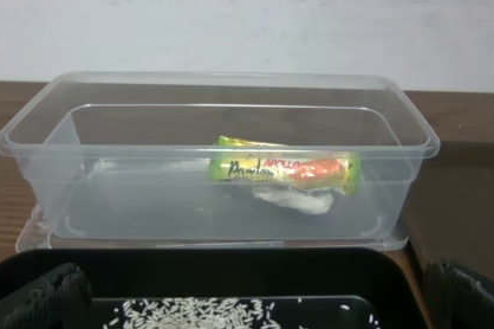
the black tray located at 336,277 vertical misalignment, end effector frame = 13.7 cm down
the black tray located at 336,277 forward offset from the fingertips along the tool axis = 13.8 cm
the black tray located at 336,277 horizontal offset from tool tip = 6.1 cm to the right
